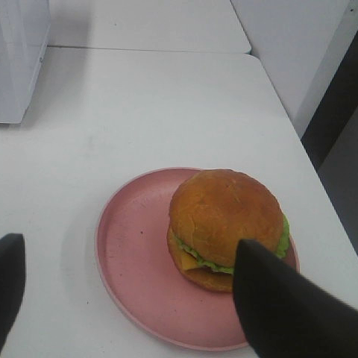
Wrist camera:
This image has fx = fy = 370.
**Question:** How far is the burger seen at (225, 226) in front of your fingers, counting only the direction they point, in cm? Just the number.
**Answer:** 15.8

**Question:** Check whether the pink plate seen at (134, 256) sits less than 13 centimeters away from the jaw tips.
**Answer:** No.

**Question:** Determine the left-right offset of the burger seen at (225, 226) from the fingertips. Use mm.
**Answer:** right by 76

